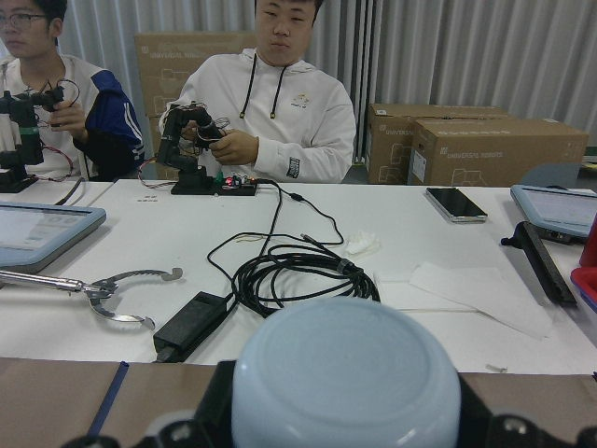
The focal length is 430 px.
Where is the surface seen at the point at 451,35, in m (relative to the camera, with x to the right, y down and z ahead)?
(1.026, -1.282, 2.953)

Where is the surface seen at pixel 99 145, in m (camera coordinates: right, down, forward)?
(-0.597, -0.234, 1.287)

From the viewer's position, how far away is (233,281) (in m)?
0.69

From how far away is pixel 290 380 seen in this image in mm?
109

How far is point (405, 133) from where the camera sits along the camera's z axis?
9.165ft

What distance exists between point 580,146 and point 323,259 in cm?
240.0

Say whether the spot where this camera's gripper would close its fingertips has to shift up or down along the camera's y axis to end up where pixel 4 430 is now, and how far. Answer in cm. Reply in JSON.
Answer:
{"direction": "down", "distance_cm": 12.4}

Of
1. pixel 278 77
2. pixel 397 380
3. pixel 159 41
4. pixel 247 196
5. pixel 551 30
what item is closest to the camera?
pixel 397 380

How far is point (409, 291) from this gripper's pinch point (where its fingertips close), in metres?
0.56

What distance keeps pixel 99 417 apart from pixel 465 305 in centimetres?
51.3

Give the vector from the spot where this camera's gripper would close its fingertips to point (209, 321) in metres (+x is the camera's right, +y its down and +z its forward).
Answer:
(-0.135, 0.075, 0.428)

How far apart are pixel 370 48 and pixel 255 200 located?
2.36 meters

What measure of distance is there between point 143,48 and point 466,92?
219.8 cm

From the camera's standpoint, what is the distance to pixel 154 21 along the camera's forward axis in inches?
113.65

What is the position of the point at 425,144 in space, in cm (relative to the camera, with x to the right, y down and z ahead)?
(73.3, -46.6, 253.8)

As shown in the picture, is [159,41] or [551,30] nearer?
[159,41]

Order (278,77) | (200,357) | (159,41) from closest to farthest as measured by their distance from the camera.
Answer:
(200,357) → (278,77) → (159,41)

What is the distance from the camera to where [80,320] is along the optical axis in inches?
24.53

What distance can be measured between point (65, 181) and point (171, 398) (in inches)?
33.77

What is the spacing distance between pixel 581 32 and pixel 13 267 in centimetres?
355.9

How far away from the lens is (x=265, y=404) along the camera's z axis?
10.4 cm

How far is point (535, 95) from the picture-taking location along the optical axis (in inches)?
123.20

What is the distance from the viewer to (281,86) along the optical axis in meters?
1.30

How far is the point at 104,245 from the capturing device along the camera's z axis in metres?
0.81

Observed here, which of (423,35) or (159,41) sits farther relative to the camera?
(423,35)

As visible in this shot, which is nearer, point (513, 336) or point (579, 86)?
point (513, 336)

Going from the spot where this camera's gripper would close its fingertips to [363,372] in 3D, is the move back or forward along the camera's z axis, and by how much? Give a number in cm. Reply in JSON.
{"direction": "back", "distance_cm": 5.0}
